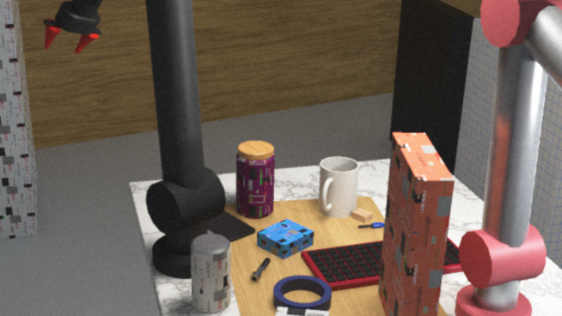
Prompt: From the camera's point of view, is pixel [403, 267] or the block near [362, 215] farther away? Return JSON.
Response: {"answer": "block near [362, 215]"}

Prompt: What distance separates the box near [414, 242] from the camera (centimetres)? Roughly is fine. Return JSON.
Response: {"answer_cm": 116}

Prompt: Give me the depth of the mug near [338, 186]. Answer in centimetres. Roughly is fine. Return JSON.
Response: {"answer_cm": 164}

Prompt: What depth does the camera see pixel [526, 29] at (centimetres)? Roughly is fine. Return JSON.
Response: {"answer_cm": 113}

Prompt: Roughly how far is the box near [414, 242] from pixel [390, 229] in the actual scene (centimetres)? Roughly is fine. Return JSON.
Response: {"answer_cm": 14}

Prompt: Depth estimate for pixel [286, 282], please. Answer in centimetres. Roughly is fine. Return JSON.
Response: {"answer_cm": 139}

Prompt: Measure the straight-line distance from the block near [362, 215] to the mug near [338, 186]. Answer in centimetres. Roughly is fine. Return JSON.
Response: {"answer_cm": 8}

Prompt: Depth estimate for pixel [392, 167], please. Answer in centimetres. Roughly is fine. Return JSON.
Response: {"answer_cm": 129}

